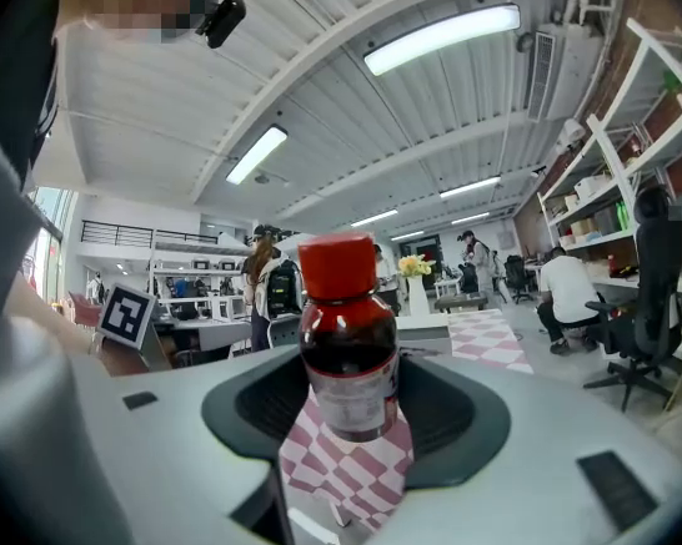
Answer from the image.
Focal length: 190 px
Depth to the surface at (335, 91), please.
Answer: Approx. 145 cm
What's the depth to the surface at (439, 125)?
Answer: Approx. 194 cm
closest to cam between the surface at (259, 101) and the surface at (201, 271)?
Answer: The surface at (259, 101)
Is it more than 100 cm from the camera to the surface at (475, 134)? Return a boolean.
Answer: True
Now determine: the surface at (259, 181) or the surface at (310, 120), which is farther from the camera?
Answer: The surface at (259, 181)
